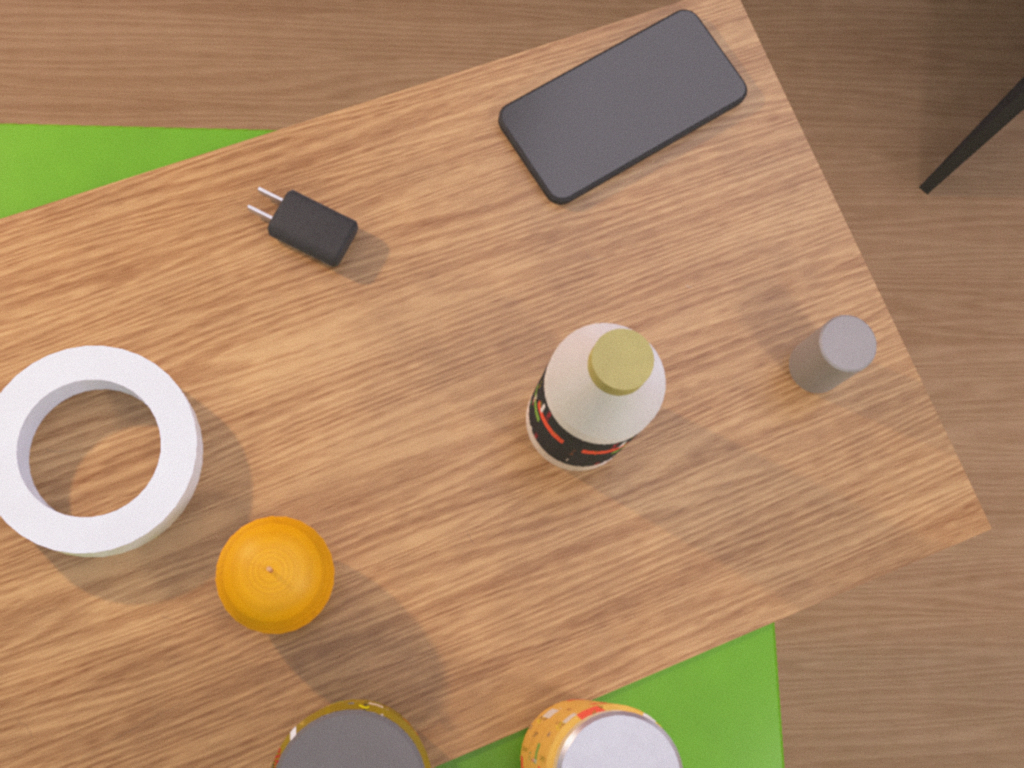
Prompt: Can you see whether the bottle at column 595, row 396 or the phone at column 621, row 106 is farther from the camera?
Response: Seen from the camera, of the bottle at column 595, row 396 and the phone at column 621, row 106 the further one is the phone.

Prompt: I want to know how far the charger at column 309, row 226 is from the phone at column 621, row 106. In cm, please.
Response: The direct distance between the charger at column 309, row 226 and the phone at column 621, row 106 works out to 20.8 centimetres.

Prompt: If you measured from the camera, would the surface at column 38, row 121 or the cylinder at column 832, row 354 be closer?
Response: Between the surface at column 38, row 121 and the cylinder at column 832, row 354, the one more in the foreground is the cylinder at column 832, row 354.

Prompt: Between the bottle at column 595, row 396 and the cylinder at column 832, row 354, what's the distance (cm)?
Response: The estimated distance from the cylinder at column 832, row 354 to the bottle at column 595, row 396 is 16.5 centimetres.

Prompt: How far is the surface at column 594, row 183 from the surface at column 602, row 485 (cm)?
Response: The direct distance between the surface at column 594, row 183 and the surface at column 602, row 485 works out to 18.4 centimetres.

